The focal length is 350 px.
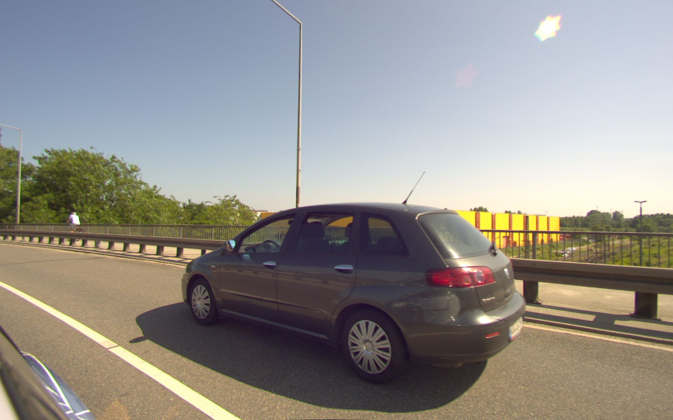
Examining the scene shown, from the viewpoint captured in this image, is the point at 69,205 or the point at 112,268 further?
the point at 69,205

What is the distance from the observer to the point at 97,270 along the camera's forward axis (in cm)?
990

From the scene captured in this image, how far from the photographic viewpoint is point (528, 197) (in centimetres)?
267

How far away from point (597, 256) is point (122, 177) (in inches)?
1669

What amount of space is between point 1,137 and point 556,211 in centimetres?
4652

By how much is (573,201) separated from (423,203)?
3.52ft

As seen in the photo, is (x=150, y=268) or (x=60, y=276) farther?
(x=150, y=268)

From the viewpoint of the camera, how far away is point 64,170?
31.5 m

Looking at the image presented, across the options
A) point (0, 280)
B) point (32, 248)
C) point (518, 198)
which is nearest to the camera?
point (518, 198)

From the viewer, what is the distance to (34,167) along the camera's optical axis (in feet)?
122

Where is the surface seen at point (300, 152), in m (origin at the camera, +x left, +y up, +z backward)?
(1.14, 2.03, -12.80)

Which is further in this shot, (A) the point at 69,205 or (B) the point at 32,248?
(A) the point at 69,205

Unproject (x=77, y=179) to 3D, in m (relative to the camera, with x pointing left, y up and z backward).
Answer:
(26.46, 3.04, -36.48)

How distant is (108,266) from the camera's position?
10720 mm

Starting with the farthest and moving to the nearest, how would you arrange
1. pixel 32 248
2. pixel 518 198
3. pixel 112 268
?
1. pixel 32 248
2. pixel 112 268
3. pixel 518 198

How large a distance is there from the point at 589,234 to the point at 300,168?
11.1 meters

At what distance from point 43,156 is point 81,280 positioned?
4152 centimetres

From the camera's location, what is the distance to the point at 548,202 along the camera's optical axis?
2.54 m

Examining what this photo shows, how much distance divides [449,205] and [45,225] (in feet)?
102

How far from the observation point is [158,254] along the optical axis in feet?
41.3

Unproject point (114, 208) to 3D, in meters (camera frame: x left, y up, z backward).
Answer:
(22.76, 0.01, -36.66)

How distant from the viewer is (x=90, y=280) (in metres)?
8.15

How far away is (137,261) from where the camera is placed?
11.8 m
